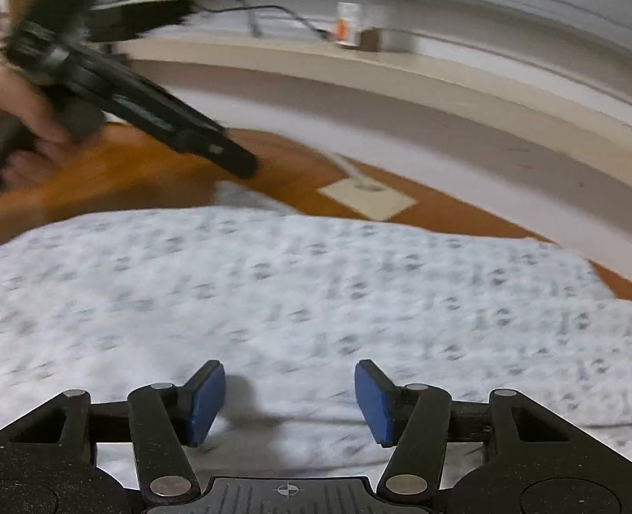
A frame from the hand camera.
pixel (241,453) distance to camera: 14 cm
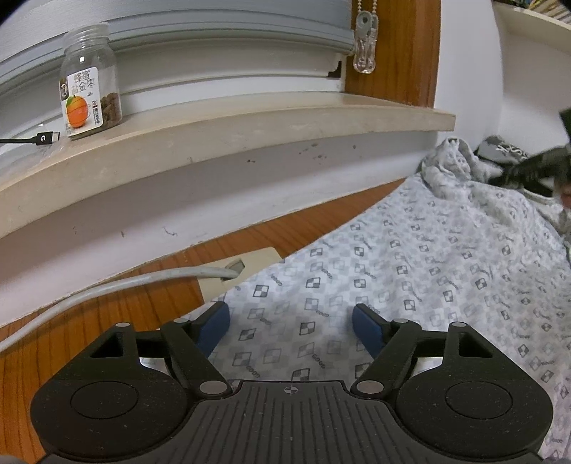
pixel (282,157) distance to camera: 23 cm
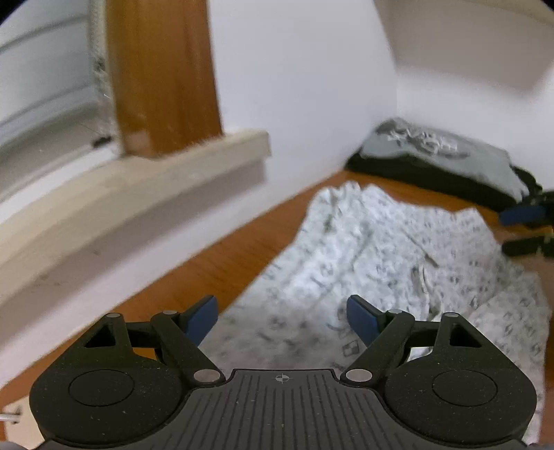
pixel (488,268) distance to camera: 19 cm
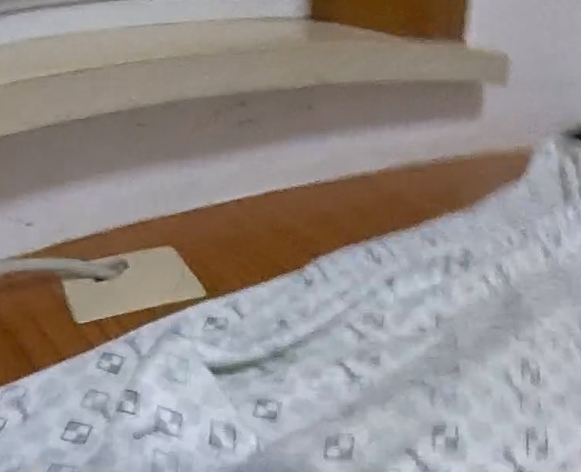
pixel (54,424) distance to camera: 19 cm
